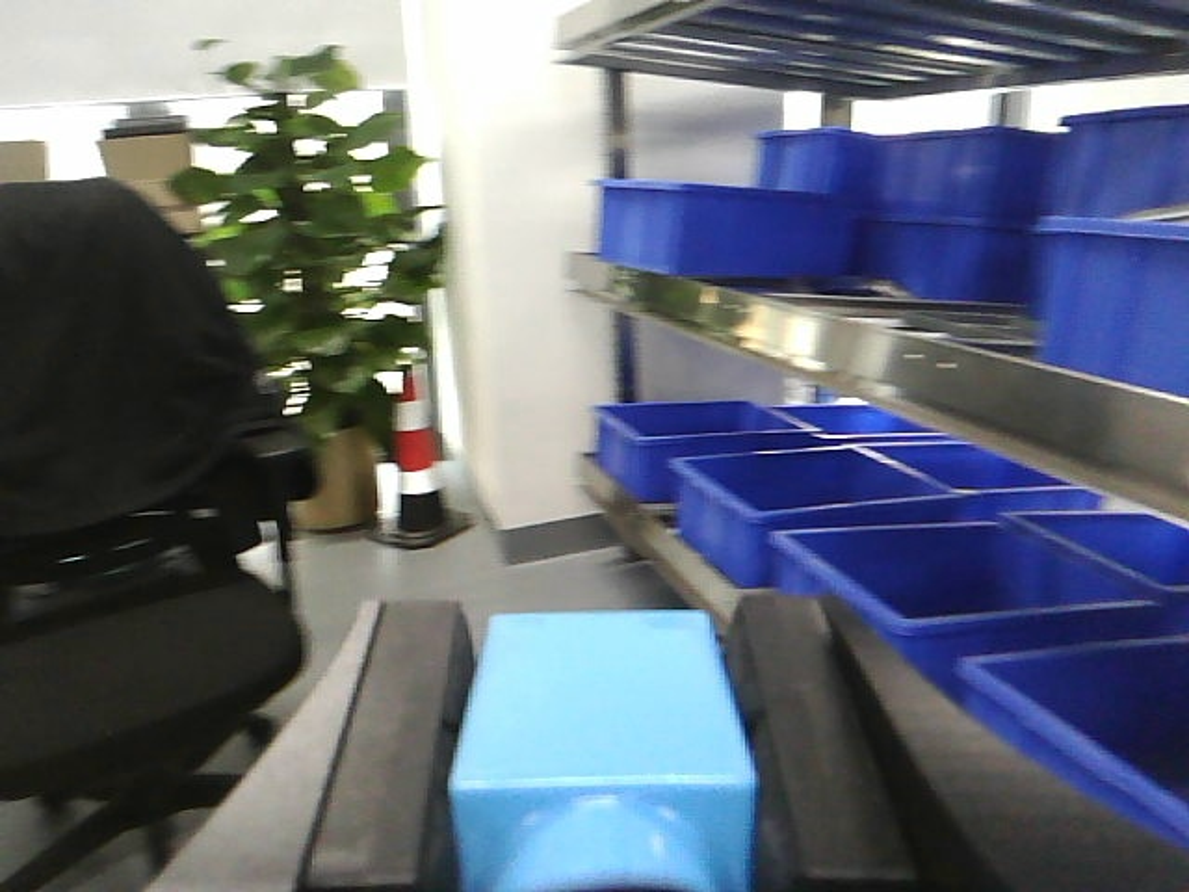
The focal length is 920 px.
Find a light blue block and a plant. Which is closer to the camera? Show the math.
Light blue block: pixel (604, 772), depth ~ 8.5 cm
Plant: pixel (327, 270), depth ~ 258.6 cm
Compare the depths: 8.5 < 258.6
Answer: light blue block
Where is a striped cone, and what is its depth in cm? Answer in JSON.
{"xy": [428, 521], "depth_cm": 269.5}
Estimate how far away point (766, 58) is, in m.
1.844
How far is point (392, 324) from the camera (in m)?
2.610
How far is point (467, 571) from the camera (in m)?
2.493
